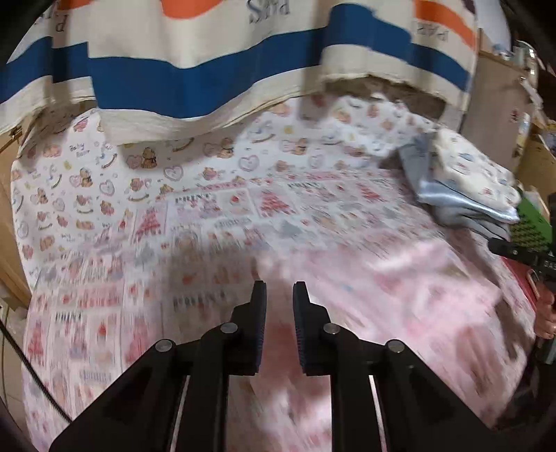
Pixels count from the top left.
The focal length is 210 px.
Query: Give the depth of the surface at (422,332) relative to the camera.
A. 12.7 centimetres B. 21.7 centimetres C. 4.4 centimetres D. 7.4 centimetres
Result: A.
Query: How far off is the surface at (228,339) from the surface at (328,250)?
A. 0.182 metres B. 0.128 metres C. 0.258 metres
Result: A.
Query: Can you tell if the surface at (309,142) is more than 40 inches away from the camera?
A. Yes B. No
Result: B.
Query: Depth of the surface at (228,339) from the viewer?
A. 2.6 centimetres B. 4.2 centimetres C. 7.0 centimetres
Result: C.
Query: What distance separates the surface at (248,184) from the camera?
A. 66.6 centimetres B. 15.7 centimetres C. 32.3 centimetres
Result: C.
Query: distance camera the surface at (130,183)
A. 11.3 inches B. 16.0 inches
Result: A.
